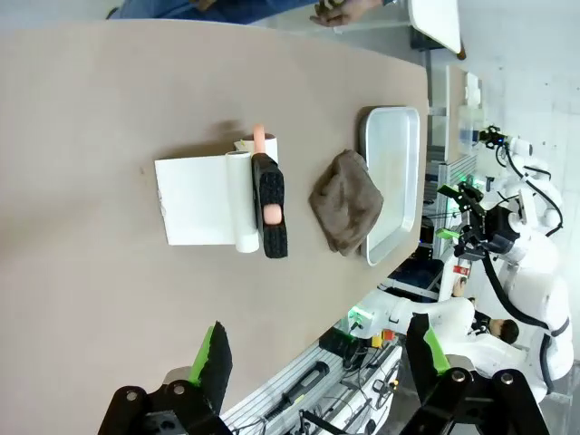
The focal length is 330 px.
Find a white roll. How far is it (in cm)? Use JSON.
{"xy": [238, 160], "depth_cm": 31.8}
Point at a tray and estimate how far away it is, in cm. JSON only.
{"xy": [390, 129], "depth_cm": 74.3}
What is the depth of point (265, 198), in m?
0.27
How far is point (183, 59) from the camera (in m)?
0.34
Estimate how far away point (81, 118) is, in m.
0.27
